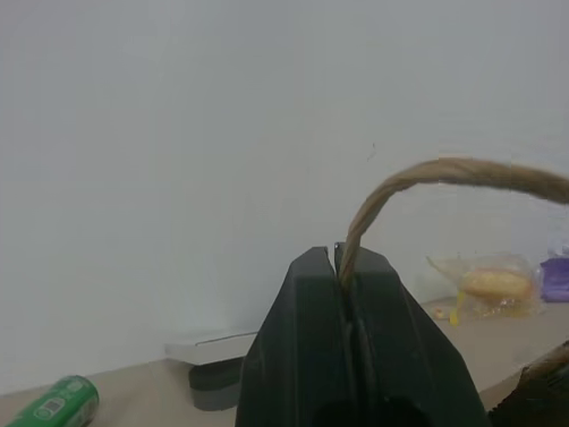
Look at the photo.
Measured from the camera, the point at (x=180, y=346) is 524mm away.
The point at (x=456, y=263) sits 648mm from the camera.
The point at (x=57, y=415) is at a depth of 428mm.
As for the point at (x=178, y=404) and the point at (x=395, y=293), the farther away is the point at (x=178, y=404).
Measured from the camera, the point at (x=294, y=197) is 652mm away.
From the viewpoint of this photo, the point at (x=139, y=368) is 608mm away.
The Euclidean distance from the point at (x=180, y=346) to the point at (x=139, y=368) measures 127mm.
